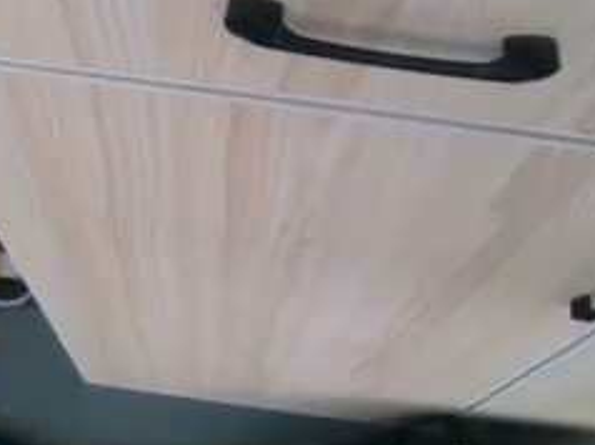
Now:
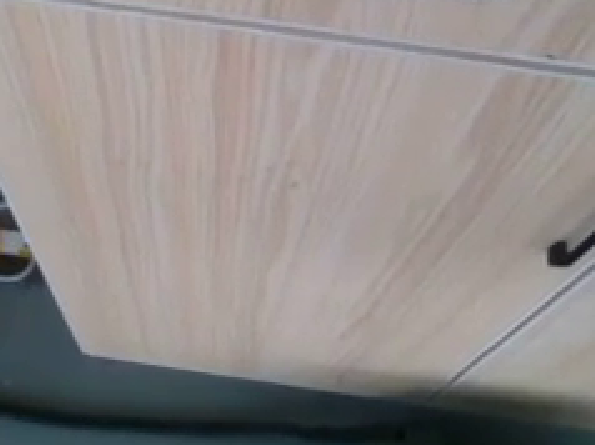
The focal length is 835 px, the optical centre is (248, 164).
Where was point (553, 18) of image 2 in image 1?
[591, 97]
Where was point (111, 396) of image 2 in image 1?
[115, 423]
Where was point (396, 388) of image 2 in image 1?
[406, 417]
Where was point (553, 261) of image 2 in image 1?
[577, 314]
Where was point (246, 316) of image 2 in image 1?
[254, 353]
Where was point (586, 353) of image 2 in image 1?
out of view
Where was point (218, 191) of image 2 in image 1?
[228, 245]
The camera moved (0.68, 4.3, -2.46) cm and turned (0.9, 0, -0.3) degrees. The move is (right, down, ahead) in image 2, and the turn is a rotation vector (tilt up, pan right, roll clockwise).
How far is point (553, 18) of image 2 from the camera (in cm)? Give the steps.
Match in image 1: (591, 97)
Lens distortion: small
Corrected for the turn = (591, 97) rotated by (-0.9, 0, 0.3) degrees = (591, 112)
Parallax in y = 112 - 18 = 94 px
Pixels from centre = 112 - 164 = -52 px
Depth = (focal length · move down - pixels from centre · move ahead) / parallax = (835 · 4.3 - (-52) · (-2.46)) / 94 = (3590.5 - 127.92) / 94 = 3462.58 / 94 = 36.8 cm
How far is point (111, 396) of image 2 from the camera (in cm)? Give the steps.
Match in image 1: (115, 423)
Lens distortion: small
Corrected for the turn = (115, 423) rotated by (-0.9, 0, 0.3) degrees = (113, 437)
Parallax in y = 437 - 396 = 41 px
Pixels from centre = 437 - 164 = 273 px
Depth = (focal length · move down - pixels from centre · move ahead) / parallax = (835 · 4.3 - 273 · (-2.46)) / 41 = (3590.5 - (-671.58)) / 41 = 4262.08 / 41 = 104.0 cm
